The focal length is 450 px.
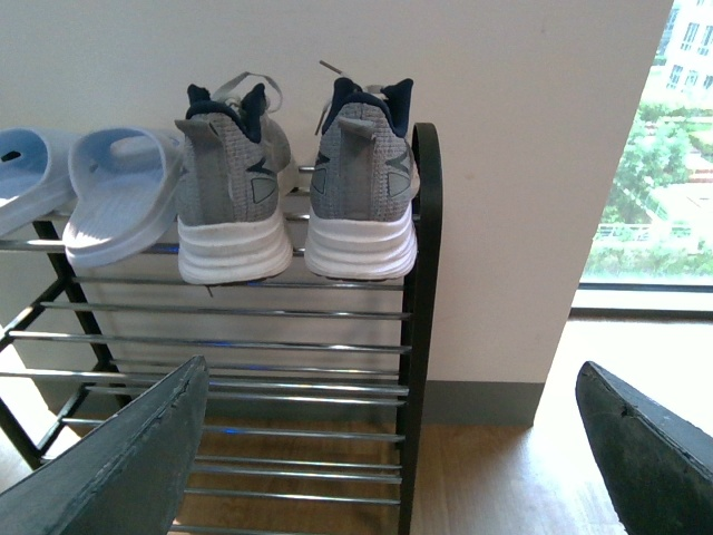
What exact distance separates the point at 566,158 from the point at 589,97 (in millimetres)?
66

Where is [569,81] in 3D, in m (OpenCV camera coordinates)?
(0.213, -0.191, 0.441)

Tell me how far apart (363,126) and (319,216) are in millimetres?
68

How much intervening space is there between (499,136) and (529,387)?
43.7 centimetres

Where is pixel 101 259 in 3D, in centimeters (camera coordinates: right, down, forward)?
(-18.5, -1.0, 32.0)

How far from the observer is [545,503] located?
0.685 metres

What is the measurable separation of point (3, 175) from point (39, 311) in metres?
0.226

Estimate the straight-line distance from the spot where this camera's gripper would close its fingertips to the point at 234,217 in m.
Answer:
0.226

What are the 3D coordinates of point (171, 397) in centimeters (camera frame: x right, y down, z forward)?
(-3.5, 2.3, 8.2)

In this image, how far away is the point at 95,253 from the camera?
1.035ft

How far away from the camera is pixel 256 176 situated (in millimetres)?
299

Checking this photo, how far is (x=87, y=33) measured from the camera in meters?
0.436

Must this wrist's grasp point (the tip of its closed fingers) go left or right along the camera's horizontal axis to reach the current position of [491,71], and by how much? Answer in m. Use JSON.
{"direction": "right", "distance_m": 0.126}

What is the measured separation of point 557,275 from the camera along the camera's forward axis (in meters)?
0.578

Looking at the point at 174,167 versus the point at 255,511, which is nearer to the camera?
the point at 174,167

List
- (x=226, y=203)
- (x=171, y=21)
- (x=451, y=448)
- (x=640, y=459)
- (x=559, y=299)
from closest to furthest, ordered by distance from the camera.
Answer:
1. (x=640, y=459)
2. (x=226, y=203)
3. (x=171, y=21)
4. (x=559, y=299)
5. (x=451, y=448)

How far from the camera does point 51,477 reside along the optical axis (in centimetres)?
6.3

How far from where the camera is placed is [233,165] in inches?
11.34

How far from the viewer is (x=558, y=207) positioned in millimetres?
523

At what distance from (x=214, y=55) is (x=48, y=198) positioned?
0.675 ft

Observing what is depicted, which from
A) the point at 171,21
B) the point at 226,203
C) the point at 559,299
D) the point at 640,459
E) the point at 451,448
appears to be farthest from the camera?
the point at 451,448

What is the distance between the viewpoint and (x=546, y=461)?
739 millimetres

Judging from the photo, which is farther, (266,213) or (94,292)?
(94,292)

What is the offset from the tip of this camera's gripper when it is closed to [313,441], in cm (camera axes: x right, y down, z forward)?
(-8.0, 26.1, 64.2)

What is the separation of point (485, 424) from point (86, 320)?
2.187ft

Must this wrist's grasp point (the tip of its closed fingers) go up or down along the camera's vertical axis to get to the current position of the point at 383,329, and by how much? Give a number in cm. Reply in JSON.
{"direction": "down", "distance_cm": 6.3}

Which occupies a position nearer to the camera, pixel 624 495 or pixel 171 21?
pixel 624 495
